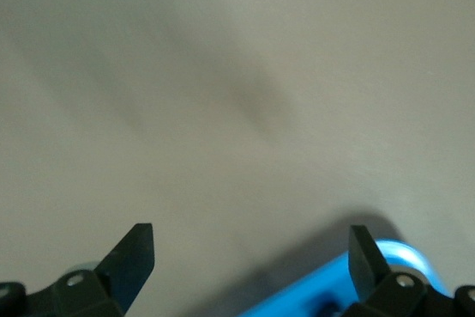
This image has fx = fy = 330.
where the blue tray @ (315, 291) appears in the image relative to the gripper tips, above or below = below
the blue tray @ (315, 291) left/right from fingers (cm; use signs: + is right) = 4.3
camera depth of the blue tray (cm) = 24.4
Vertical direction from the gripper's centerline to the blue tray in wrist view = down
